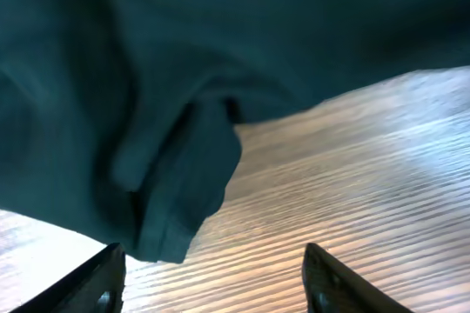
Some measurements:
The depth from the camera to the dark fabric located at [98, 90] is 13 cm.
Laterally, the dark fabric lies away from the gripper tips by 5 cm left.
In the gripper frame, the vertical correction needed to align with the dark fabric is 4 cm up.
